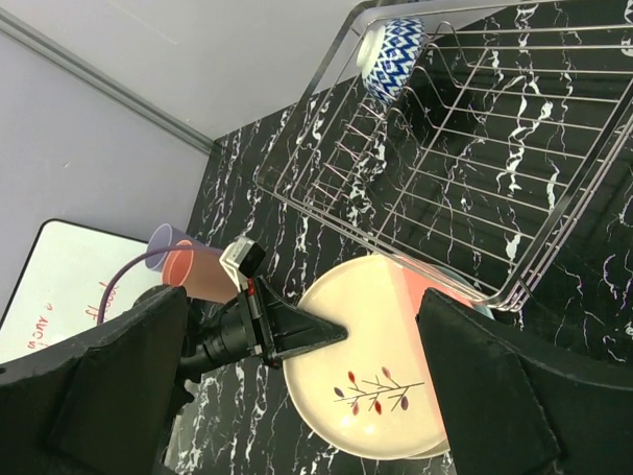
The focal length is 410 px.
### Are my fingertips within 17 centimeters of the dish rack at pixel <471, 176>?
no

